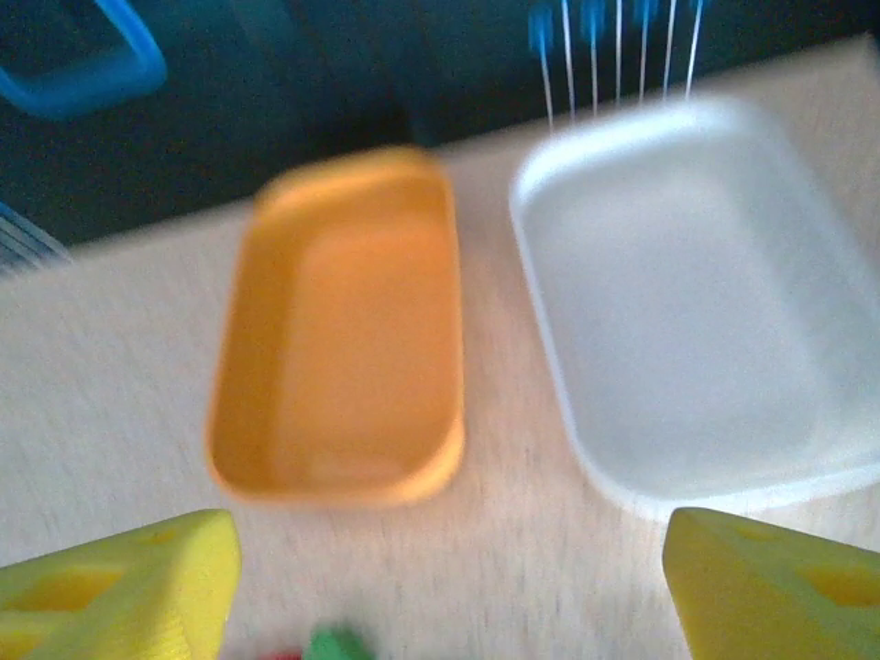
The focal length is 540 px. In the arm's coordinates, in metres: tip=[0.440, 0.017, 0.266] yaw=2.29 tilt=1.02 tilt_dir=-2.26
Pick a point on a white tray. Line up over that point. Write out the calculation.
White tray: pixel (688, 316)
Going straight down, the gripper lands at: (561, 617)
Offset right in the image: about 0.101 m
Offset up in the image: about 0.170 m
Image right, in the arm's axes = (cos(yaw), sin(yaw)) = (cos(2.29), sin(2.29)) = (-0.659, 0.752)
Image up, in the arm's axes = (-sin(yaw), cos(yaw)) = (-0.752, -0.659)
Move = offset right * image right + offset up * image up = 0.101 * (-0.659, 0.752) + 0.170 * (-0.752, -0.659) = (-0.194, -0.036) m
New position = tip + move = (0.440, 0.017) + (-0.194, -0.036) = (0.246, -0.019) m
Length of the move = sqrt((-0.194)^2 + (-0.036)^2) = 0.197 m
Lined up already (within 0.02 m)? 0.197 >= 0.02, so no
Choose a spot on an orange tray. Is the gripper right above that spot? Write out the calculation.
Orange tray: pixel (344, 371)
Going straight down, the gripper lands at: (561, 617)
Offset right in the image: about -0.138 m
Offset up in the image: about 0.162 m
Image right, in the arm's axes = (cos(yaw), sin(yaw)) = (cos(2.29), sin(2.29)) = (-0.659, 0.752)
Image up, in the arm's axes = (-sin(yaw), cos(yaw)) = (-0.752, -0.659)
Move = offset right * image right + offset up * image up = -0.138 * (-0.659, 0.752) + 0.162 * (-0.752, -0.659) = (-0.031, -0.211) m
New position = tip + move = (0.440, 0.017) + (-0.031, -0.211) = (0.409, -0.194) m
Length of the move = sqrt((-0.031)^2 + (-0.211)^2) = 0.213 m
Lined up (within 0.02 m)? 0.213 >= 0.02, so no
